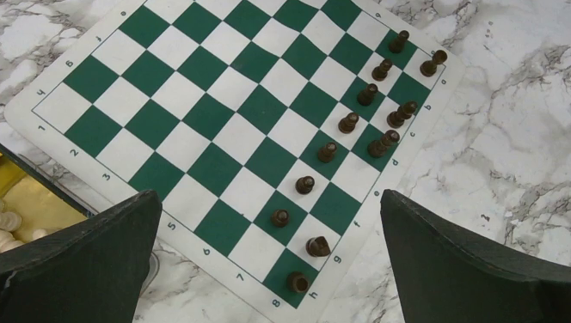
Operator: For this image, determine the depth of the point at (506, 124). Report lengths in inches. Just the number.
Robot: 15.6
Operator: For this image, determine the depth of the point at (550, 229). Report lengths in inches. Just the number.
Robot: 14.7
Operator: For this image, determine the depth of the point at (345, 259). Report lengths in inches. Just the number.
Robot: 13.3
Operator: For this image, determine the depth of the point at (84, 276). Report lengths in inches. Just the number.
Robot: 3.7
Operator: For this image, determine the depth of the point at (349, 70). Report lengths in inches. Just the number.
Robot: 15.2
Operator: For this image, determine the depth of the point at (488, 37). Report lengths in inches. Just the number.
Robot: 16.7
